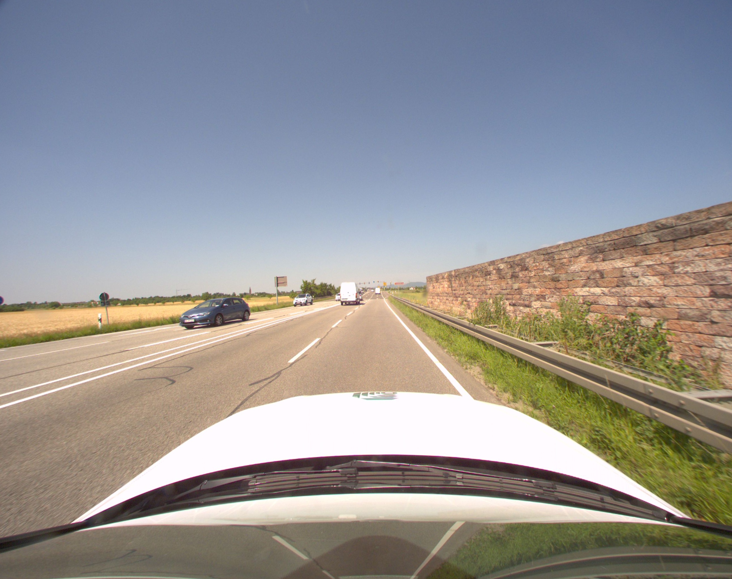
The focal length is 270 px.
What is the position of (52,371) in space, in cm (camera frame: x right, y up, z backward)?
(-679, -176, -584)

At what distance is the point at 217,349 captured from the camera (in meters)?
7.70

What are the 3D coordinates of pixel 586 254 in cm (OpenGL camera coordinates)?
(407, 63, -518)

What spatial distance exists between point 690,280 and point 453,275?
9.08 meters

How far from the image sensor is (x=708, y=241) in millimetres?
3337

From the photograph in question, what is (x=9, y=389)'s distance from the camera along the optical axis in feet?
15.4

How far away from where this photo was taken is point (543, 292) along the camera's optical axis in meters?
6.45

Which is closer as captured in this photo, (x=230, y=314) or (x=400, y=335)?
(x=400, y=335)

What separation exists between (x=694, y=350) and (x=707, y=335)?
225 mm

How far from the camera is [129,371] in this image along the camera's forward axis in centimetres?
569

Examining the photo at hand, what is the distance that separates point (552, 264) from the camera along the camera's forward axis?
6077 mm

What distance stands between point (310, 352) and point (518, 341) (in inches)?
187

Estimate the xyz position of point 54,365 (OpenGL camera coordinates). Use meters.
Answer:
(-7.51, -1.81, -6.50)

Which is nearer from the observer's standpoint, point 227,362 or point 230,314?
point 227,362

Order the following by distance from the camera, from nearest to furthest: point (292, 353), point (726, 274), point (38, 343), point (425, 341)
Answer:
point (726, 274) < point (292, 353) < point (425, 341) < point (38, 343)

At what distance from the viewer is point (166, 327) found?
654 inches

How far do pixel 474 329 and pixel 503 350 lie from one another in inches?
57.1

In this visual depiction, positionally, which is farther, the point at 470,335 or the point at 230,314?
the point at 230,314

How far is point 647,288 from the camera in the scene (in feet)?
13.5

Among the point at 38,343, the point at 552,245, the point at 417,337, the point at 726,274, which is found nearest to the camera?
the point at 726,274

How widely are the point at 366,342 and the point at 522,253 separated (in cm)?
490

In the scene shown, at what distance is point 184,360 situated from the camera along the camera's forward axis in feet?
21.6

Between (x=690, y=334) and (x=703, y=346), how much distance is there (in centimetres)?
19
